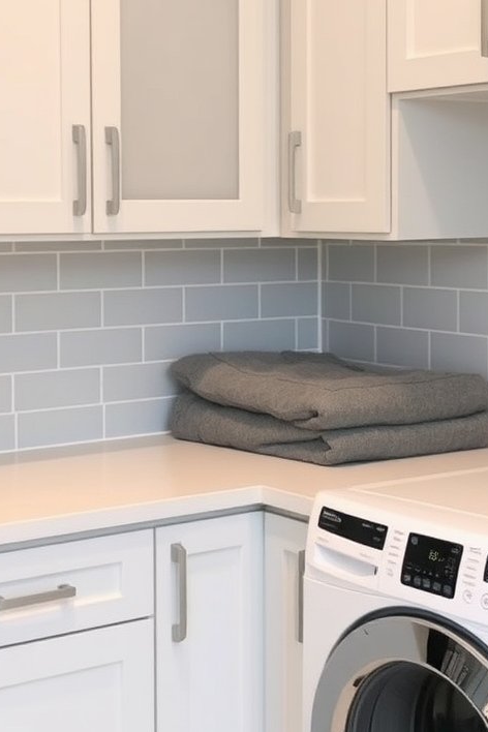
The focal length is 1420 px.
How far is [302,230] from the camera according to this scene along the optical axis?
9.78 feet

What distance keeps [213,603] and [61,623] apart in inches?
12.0

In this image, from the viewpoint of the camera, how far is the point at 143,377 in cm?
318

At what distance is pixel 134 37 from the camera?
2801 mm

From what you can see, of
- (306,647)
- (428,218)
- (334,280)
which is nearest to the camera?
(306,647)

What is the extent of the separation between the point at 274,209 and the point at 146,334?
1.37ft

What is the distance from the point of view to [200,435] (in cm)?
306

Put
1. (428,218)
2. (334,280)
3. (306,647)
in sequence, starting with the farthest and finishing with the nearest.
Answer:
(334,280) > (428,218) > (306,647)

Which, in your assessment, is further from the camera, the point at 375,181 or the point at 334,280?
the point at 334,280

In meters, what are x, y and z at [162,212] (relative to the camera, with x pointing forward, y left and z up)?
(2.84, 0.16, 0.31)

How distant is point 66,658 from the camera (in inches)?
95.9

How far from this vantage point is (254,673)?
8.72 feet

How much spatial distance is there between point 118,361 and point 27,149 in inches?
25.1

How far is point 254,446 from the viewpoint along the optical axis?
2.91 m

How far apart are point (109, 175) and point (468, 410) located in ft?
2.88

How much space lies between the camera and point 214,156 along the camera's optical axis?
293 cm

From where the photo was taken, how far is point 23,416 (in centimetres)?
302

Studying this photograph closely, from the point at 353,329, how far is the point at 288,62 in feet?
2.39

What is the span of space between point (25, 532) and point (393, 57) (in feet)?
3.75

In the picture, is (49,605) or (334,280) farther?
(334,280)

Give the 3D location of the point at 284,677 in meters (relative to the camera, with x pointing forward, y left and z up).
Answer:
(2.62, -0.08, -0.57)

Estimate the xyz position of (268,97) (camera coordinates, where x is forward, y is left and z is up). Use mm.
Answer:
(3004, -52, 573)

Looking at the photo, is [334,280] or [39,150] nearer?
[39,150]
